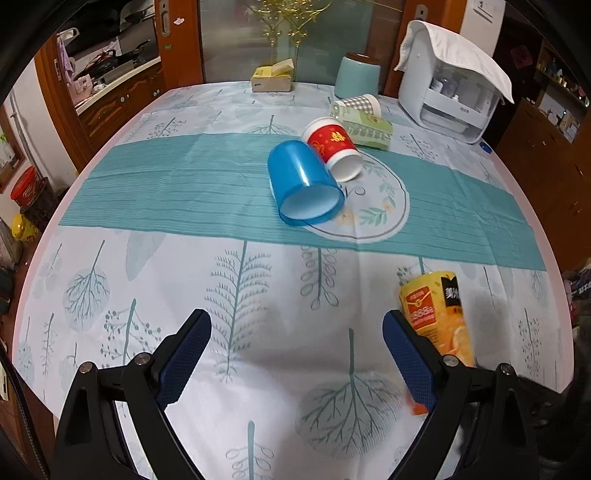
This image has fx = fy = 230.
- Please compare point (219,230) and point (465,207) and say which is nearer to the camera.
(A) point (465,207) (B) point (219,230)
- (B)
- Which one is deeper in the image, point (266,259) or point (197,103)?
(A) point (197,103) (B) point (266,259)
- (A)
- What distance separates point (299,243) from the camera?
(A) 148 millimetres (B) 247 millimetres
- (B)
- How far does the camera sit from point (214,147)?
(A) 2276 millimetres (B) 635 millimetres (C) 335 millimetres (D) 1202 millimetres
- (C)
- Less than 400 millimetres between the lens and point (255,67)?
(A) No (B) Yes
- (A)
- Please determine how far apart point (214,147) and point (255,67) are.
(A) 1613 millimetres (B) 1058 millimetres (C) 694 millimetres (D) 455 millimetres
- (D)
